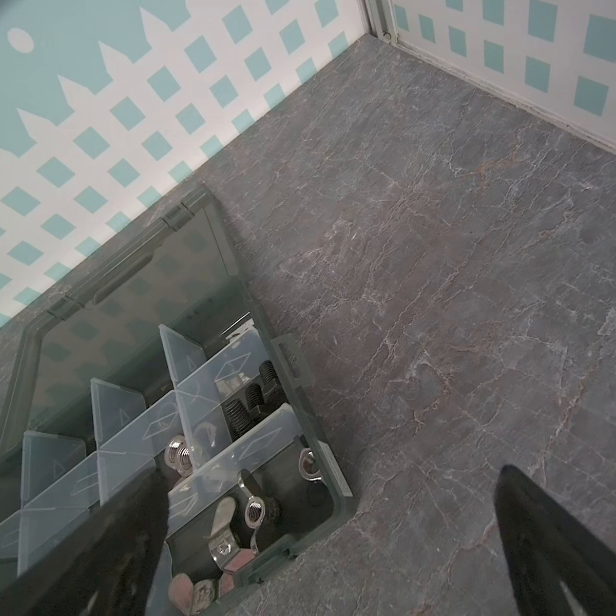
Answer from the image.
Operator: Please tell me the depth of the dark grey organizer box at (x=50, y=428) as seen from the camera. Roughly is fine.
Robot: 31 centimetres
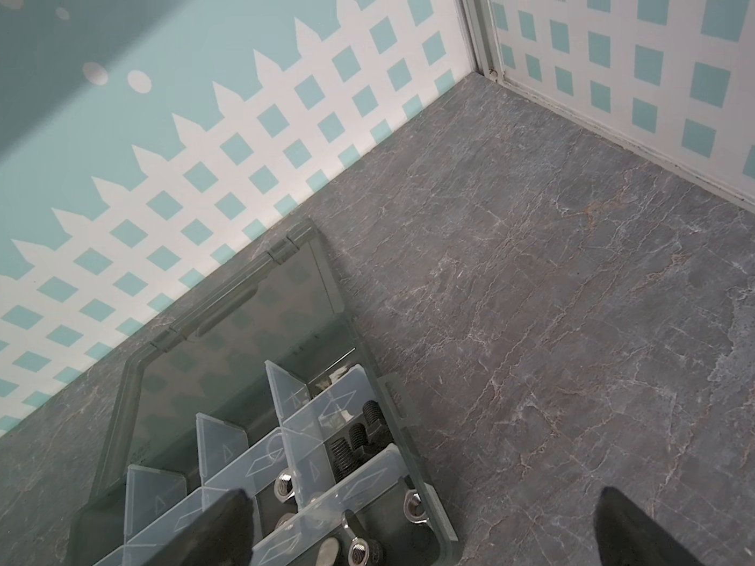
Operator: Please tell me the depth of the dark grey organizer box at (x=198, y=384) as seen from the camera. Roughly is fine.
Robot: 42 centimetres
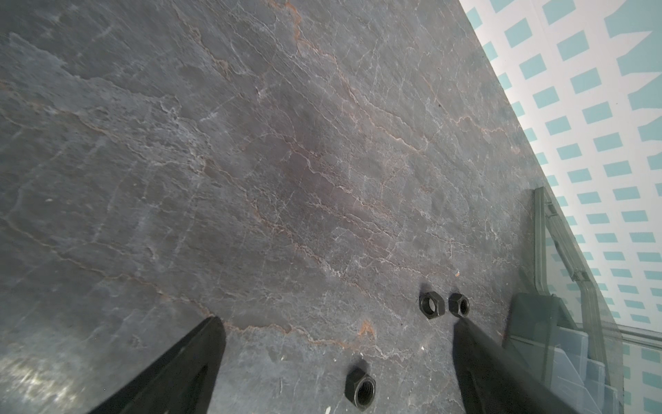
Operator: Please tell me the depth of the outer silver nut at (x=458, y=301) as seen from the camera. Roughly is fine.
Robot: 25 centimetres
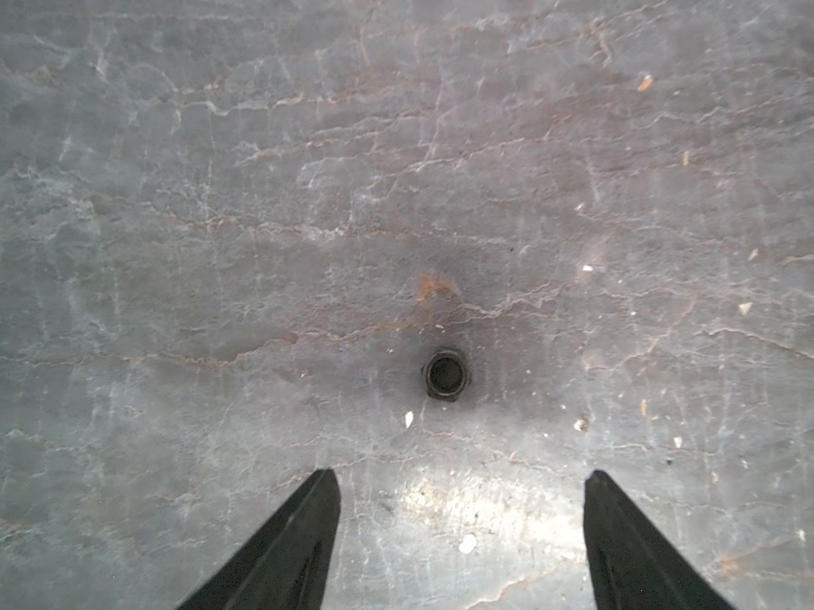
Operator: Please tell me the depth of the black nut as seen from the camera. Roughly is fine.
Robot: 16 centimetres
